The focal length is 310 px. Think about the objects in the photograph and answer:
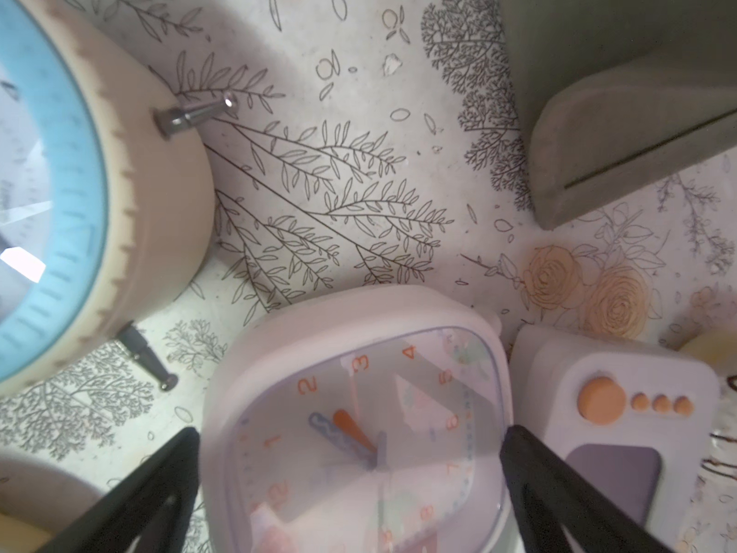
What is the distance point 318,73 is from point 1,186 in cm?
8.9

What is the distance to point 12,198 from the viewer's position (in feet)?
0.191

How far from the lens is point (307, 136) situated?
109 mm

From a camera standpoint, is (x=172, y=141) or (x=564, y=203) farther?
(x=564, y=203)

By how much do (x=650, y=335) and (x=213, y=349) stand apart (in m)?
0.204

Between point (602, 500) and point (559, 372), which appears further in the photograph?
point (559, 372)

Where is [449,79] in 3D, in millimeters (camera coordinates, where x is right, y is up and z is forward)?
(30, 69, 117)

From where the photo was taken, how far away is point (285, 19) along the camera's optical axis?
0.331ft

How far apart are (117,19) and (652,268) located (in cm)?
23.3

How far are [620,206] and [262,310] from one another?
16.2 centimetres

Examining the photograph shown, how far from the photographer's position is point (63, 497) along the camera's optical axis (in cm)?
11.0

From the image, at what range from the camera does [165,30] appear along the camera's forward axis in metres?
0.093

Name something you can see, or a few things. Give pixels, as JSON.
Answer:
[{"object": "white square alarm clock", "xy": [361, 421]}]

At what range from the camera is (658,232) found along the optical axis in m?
0.153

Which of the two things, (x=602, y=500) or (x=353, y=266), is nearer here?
(x=602, y=500)

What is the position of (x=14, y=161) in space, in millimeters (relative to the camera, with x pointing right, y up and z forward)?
(-70, 21, 57)

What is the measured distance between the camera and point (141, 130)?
59 millimetres

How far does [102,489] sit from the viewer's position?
11.3 cm
